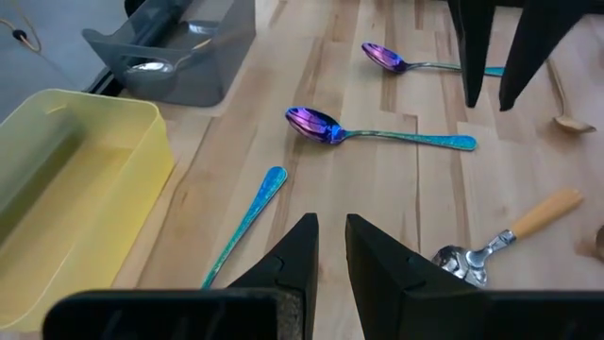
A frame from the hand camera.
Which side edge of the image is the purple-blue spoon near <378, 132> not nearer to than the teal handle near <247, 219>, right or left?
Options: left | right
left
If the purple-blue spoon near <378, 132> and the teal handle near <247, 219> traded places in a tray, with the purple-blue spoon near <378, 132> moving to where the teal handle near <247, 219> is, which way in the image would the purple-blue spoon near <378, 132> move, left or right?
Options: left | right
left
